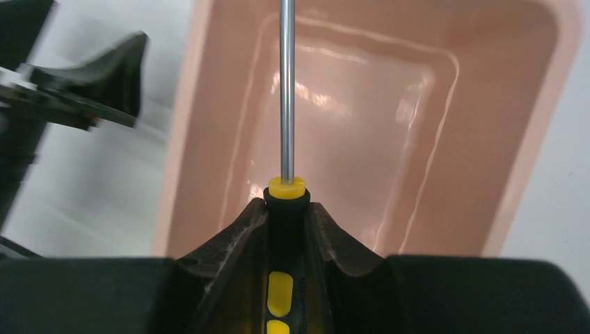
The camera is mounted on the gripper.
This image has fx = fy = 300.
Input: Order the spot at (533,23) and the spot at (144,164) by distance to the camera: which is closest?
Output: The spot at (533,23).
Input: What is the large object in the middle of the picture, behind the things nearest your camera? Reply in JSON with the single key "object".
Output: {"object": "open pinkish plastic container"}
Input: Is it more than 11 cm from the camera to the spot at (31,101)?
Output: Yes.
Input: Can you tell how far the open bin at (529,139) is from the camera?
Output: Around 19 cm.
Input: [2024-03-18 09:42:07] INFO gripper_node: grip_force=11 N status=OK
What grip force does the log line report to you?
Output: The log line reports a grip force of 11 N.
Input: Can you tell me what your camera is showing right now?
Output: My dark gripper is holding a screwdriver-like tool with a black and yellow handle and a metal shaft, above an empty pinkish plastic container on a pale surface.
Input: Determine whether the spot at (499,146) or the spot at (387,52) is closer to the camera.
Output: The spot at (499,146).
